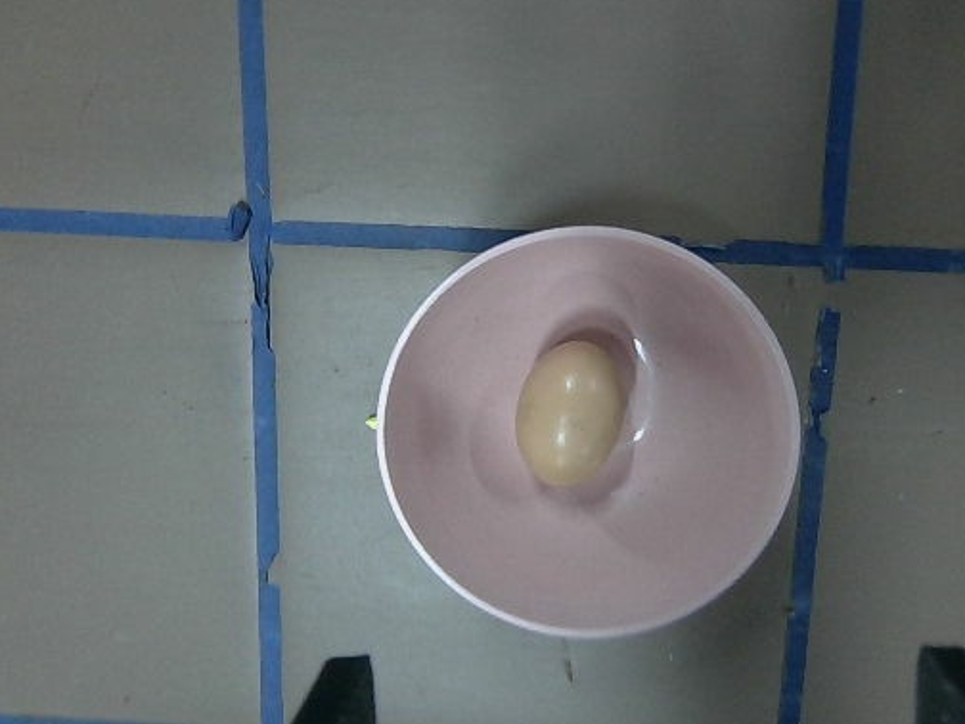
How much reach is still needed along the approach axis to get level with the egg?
0.180 metres.
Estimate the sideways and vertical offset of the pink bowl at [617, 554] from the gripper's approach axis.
Right by 0.005 metres, then down by 0.041 metres.
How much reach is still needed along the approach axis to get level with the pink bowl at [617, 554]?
0.185 metres.
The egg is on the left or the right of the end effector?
Left.
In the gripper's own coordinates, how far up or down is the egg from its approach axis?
Up by 0.021 metres.
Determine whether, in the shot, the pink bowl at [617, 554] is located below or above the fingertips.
Above.
